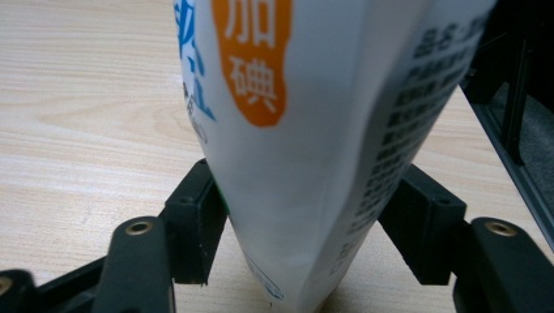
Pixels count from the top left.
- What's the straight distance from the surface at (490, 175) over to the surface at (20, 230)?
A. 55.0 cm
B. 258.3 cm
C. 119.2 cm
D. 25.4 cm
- D
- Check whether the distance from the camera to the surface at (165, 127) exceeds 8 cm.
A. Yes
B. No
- A
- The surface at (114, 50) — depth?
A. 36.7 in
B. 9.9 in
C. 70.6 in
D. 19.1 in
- B
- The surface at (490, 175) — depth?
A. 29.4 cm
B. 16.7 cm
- B
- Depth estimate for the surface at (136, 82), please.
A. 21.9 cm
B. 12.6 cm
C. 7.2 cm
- A
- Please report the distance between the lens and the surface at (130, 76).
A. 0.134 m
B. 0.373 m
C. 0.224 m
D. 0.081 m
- C
